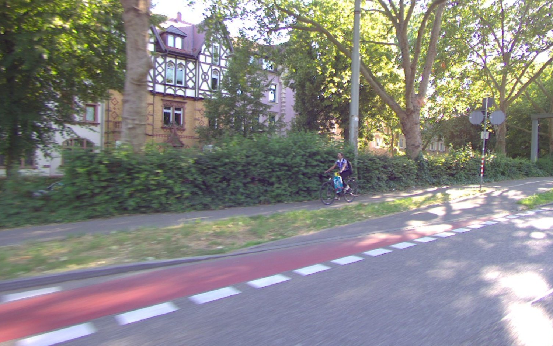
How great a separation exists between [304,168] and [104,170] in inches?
227

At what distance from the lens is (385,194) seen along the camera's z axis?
43.1ft

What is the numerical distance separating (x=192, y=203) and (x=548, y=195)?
12791 millimetres

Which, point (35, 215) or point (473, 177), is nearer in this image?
point (35, 215)

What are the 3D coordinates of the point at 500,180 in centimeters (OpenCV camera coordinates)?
(1248, 41, 2000)

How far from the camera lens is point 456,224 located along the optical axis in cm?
830

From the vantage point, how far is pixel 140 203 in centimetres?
879

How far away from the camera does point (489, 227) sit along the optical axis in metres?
8.02

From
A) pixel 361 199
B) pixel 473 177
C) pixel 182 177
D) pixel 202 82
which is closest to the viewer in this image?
pixel 182 177

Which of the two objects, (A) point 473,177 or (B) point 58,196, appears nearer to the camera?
(B) point 58,196

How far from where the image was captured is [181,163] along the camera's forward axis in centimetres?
918

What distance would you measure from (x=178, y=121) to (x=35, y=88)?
749 inches

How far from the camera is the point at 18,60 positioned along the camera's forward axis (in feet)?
49.9

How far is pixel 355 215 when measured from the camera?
9.16 m

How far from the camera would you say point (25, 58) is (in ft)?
49.3

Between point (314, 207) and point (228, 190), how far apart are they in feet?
7.96

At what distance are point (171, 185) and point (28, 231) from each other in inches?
123

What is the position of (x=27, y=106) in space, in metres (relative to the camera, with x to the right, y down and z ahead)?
(-10.60, -2.74, 15.89)

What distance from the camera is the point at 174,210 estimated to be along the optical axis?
358 inches

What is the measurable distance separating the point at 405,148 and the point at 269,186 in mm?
9797

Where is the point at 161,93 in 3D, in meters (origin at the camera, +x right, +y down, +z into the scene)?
(-10.56, -7.08, 33.93)

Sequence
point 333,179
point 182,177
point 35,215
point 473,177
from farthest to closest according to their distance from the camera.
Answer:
point 473,177 > point 333,179 > point 182,177 > point 35,215

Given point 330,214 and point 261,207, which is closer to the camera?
point 330,214
